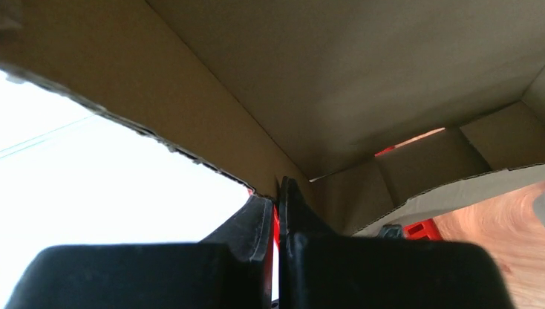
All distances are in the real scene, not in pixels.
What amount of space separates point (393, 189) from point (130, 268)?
22.0 centimetres

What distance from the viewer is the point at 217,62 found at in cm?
12.4

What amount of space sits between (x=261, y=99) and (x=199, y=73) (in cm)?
3.9

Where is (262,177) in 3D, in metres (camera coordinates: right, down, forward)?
(-0.004, 0.010, 0.143)

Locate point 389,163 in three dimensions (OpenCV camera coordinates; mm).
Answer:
(85, 6, 230)

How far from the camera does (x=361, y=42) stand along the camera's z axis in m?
0.139

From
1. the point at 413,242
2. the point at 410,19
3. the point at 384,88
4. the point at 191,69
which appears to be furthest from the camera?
the point at 384,88

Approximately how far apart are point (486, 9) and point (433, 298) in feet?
0.517

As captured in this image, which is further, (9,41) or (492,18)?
(492,18)

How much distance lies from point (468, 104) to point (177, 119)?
7.64 inches

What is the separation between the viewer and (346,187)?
0.752 feet

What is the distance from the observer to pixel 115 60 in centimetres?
7.9

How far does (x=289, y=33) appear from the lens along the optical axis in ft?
0.408

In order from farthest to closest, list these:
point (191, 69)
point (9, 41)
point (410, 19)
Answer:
point (410, 19)
point (191, 69)
point (9, 41)

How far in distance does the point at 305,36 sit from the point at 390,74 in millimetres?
58

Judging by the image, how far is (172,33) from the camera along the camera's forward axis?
0.106 meters

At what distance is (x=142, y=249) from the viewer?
0.113ft

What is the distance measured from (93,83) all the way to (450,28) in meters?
0.149

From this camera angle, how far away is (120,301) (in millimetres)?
31

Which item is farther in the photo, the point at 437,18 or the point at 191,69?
the point at 437,18

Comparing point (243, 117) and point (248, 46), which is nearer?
point (248, 46)

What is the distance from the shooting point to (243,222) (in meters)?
0.092

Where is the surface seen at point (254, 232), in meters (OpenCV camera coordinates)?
(-0.005, 0.021, 0.085)
